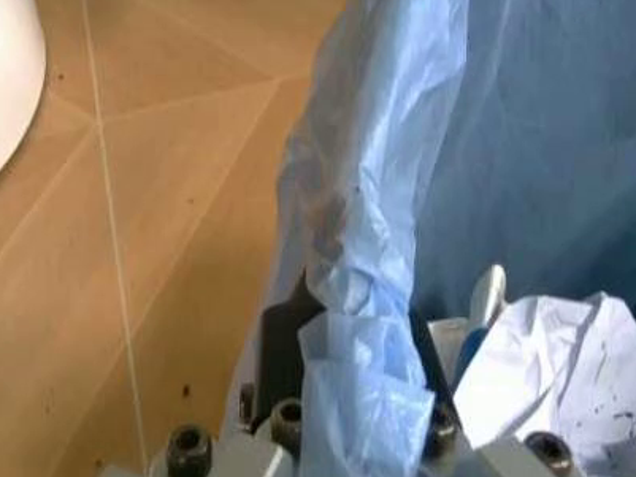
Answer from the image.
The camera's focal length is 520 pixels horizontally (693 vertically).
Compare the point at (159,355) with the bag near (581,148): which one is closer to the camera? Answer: The bag near (581,148)
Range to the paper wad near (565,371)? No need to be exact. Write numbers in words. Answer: Eighteen centimetres
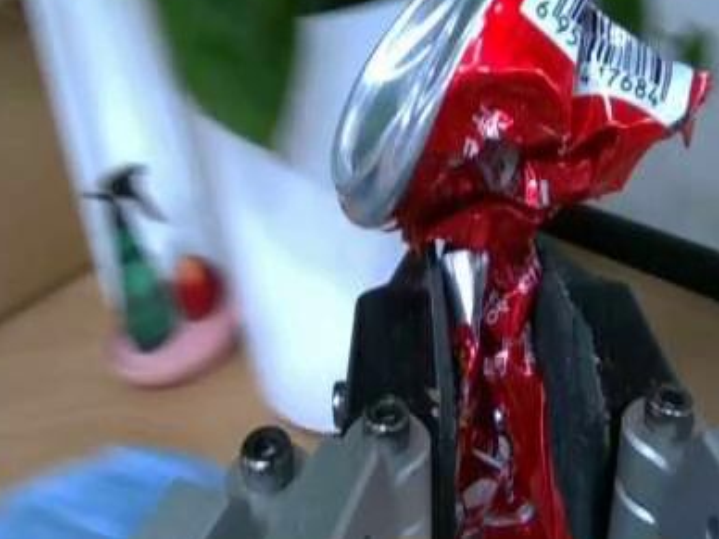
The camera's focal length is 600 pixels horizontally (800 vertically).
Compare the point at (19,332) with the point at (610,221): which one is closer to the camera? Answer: The point at (610,221)
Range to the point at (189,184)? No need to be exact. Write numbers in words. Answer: Ninety-six centimetres
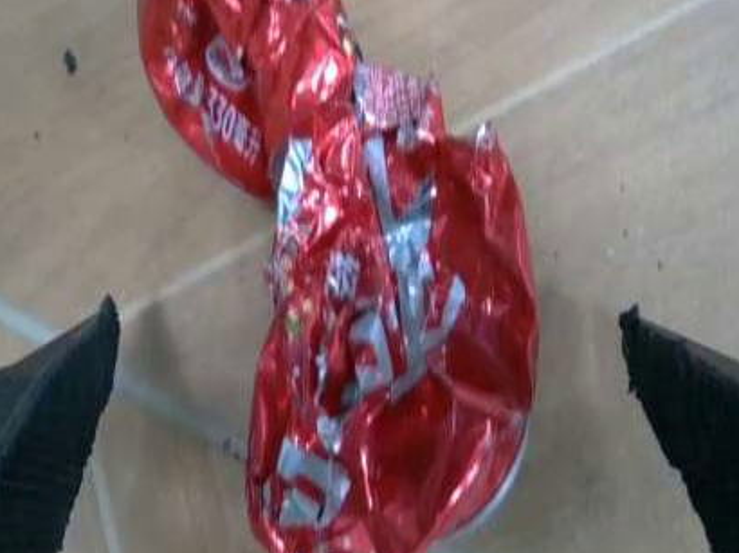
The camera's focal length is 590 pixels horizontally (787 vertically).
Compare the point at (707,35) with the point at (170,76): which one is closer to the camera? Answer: The point at (170,76)
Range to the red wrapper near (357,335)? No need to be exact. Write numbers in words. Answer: Eleven centimetres
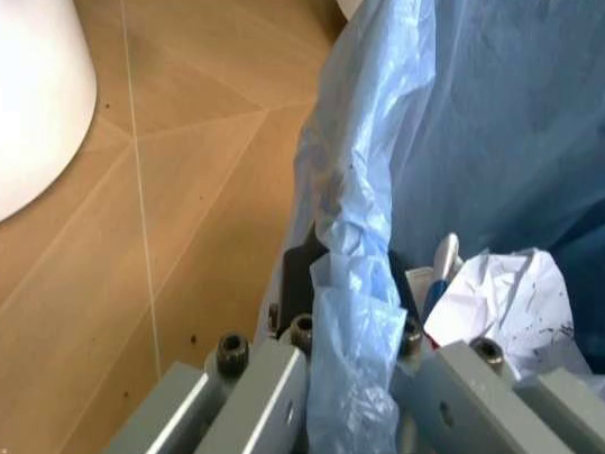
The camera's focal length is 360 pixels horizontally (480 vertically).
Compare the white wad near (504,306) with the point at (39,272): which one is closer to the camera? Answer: The white wad near (504,306)
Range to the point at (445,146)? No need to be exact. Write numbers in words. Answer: Nineteen centimetres
